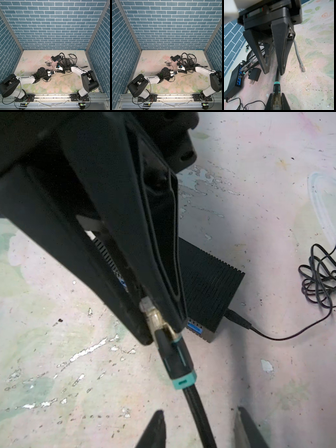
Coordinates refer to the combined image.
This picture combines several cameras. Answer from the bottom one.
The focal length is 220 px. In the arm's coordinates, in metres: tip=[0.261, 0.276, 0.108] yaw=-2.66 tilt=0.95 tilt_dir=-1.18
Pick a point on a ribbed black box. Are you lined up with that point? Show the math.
Ribbed black box: at (212, 282)
Where the gripper would land if lowered vertically: (178, 418)
Error right in the image ≈ 0.025 m
Error up in the image ≈ 0.104 m
Image right, in the arm's axes = (cos(yaw), sin(yaw)) = (cos(-2.66), sin(-2.66)) = (-0.886, -0.463)
Image up, in the arm's axes = (-sin(yaw), cos(yaw)) = (0.463, -0.886)
Move = error right · image right + error up · image up = 0.025 · (-0.886, -0.463) + 0.104 · (0.463, -0.886) = (0.026, -0.104) m
New position = tip + move = (0.261, 0.276) + (0.026, -0.104) = (0.287, 0.172) m
Length of the move = √(0.026² + (-0.104)²) = 0.107 m
Lined up (within 0.02 m)? 0.107 ≥ 0.02, so no
